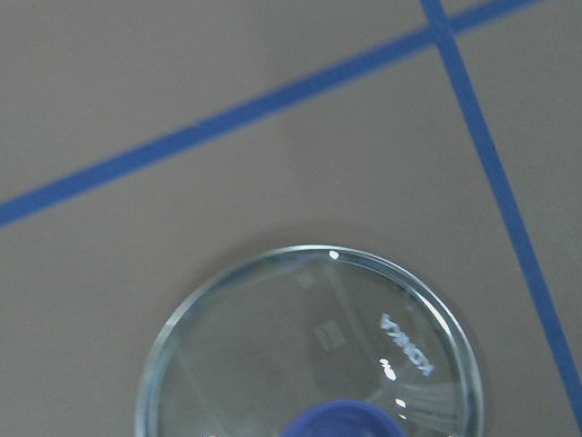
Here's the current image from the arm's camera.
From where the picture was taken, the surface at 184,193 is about 28.9 cm away.
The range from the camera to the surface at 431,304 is 29.4 cm.
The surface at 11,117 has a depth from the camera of 28.6 cm.
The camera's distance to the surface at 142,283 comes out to 29.3 cm.
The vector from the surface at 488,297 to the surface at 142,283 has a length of 18.5 cm.
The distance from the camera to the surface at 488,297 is 29.5 cm.
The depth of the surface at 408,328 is 29.5 cm.
